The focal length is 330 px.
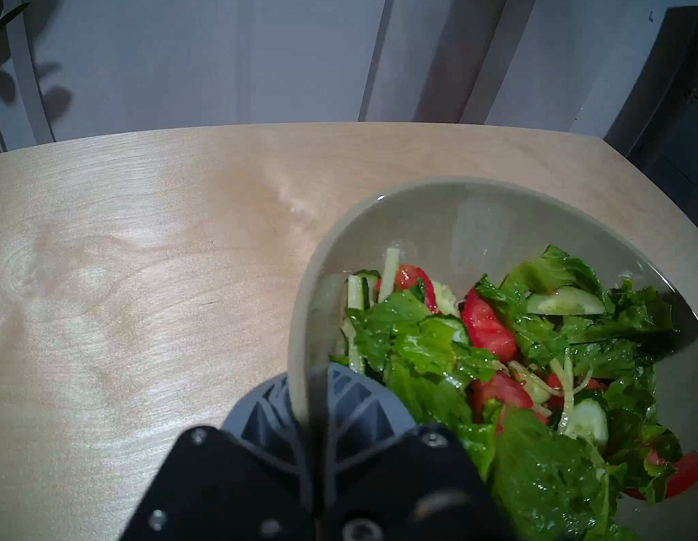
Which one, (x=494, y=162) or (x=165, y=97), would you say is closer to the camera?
(x=494, y=162)

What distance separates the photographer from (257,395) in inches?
3.60

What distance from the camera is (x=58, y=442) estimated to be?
131mm

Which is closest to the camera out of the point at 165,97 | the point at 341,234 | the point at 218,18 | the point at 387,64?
the point at 341,234

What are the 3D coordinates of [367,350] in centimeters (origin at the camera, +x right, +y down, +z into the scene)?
(0.8, 3.2, 13.3)

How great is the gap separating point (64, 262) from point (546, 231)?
306 mm

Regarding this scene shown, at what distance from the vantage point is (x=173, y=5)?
3.267 ft

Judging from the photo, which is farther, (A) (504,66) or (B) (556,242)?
(A) (504,66)

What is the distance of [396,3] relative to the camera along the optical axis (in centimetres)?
131.8

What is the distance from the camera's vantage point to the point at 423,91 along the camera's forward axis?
1.714m

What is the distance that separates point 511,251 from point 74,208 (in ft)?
1.036

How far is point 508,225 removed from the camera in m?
0.179

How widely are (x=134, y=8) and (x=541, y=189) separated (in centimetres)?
139.7

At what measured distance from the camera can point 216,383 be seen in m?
0.173

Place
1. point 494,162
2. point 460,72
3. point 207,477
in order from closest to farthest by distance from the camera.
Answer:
1. point 207,477
2. point 494,162
3. point 460,72

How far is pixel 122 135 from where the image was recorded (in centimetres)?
30.5

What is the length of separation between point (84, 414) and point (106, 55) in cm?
144.6

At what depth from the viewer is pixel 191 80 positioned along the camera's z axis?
4.011 ft

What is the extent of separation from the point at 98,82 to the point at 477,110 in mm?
1843

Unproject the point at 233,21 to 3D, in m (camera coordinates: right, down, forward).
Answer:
(-0.426, -0.948, 1.122)

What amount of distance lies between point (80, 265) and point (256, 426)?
204mm

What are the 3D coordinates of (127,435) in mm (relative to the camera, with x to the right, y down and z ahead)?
(-110, 83, 144)

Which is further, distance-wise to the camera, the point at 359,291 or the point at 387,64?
the point at 387,64
